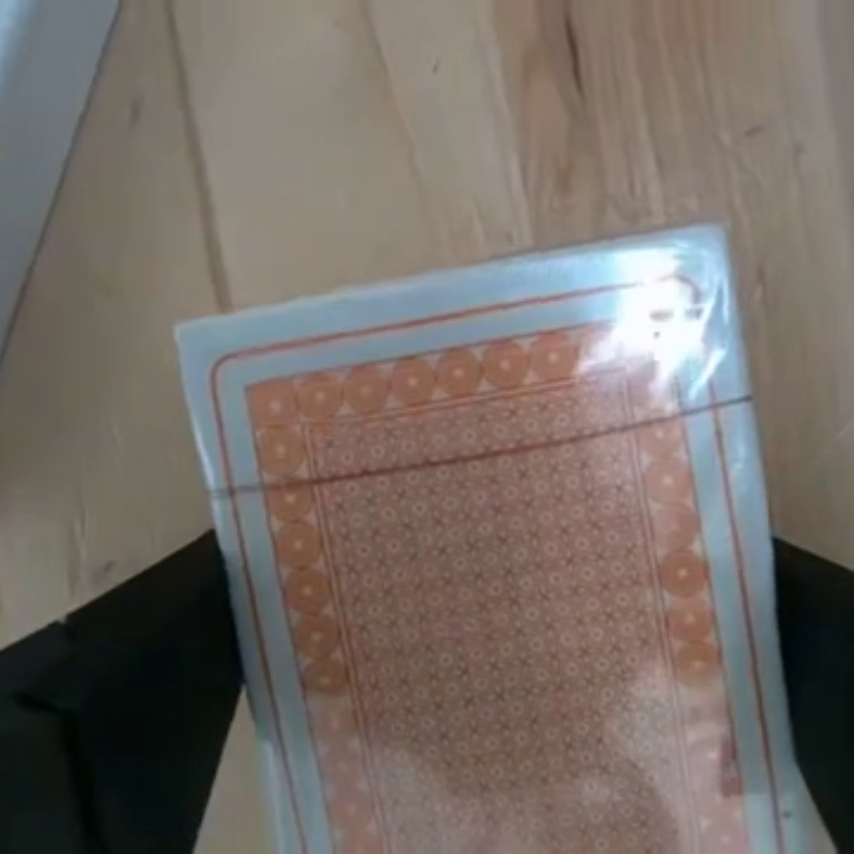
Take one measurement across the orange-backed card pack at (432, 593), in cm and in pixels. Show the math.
Actual size ≈ 6.4 cm
Edge pixels: (238, 626), (769, 536)
Size in pixels = sqrt((769 - 238)^2 + (626 - 536)^2) = 539 px
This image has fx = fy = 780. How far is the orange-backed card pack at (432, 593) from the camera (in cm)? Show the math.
Distance = focal length * actual size / size in pixels = 780 * 6.4 / 539 = 9.3 cm
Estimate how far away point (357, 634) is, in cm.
9.4
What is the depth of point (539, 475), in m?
0.093
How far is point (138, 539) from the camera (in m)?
0.112
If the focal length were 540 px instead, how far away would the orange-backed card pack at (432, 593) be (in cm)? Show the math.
Distance = focal length * actual size / size in pixels = 540 * 6.4 / 539 = 6.4 cm
